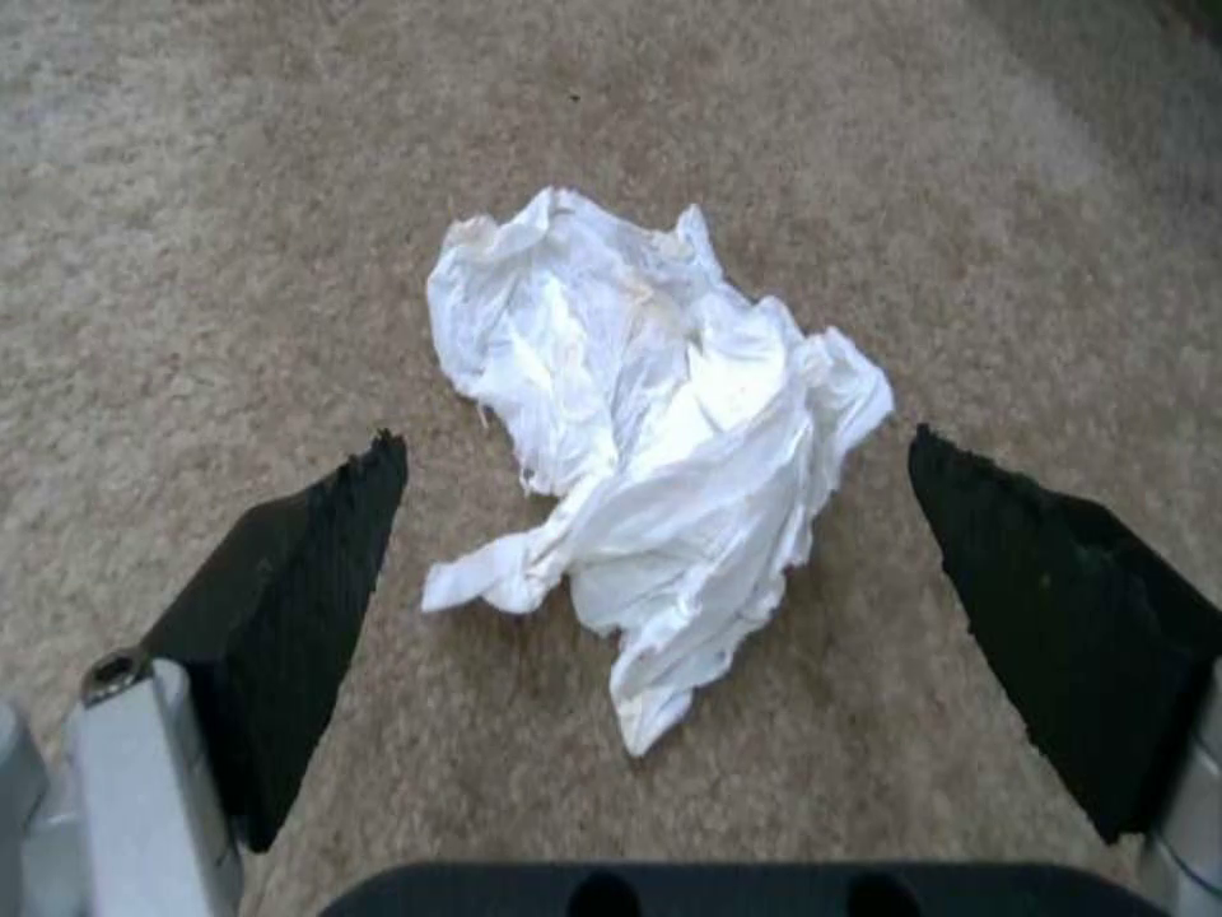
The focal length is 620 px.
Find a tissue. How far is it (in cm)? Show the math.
Location: (649, 433)
Endpoints: (430, 318), (789, 568)
Size in the image = √((789 - 430)² + (568 - 318)²) = 437 px
True size ≈ 10.4 cm
Depth = focal length × true size / size in the image = 620 × 10.4 / 437 = 14.8 cm
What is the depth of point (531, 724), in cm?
13.3
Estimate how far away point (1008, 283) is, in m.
0.222
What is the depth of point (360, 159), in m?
0.195
